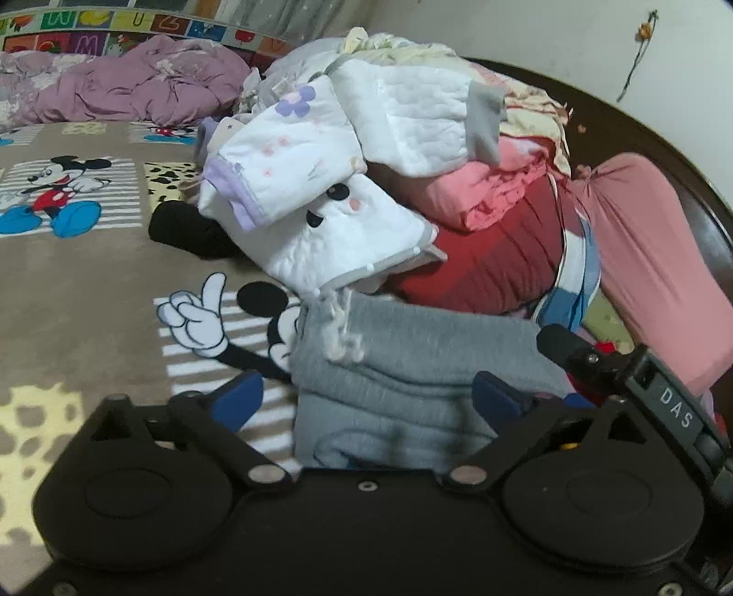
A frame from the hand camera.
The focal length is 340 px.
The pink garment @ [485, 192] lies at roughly 0.410 m from the camera.
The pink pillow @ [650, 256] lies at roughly 0.486 m from the camera.
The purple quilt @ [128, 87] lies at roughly 0.745 m from the camera.
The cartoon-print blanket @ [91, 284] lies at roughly 0.260 m from the camera.
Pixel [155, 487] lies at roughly 0.048 m from the camera.
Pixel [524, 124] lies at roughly 0.447 m from the camera.
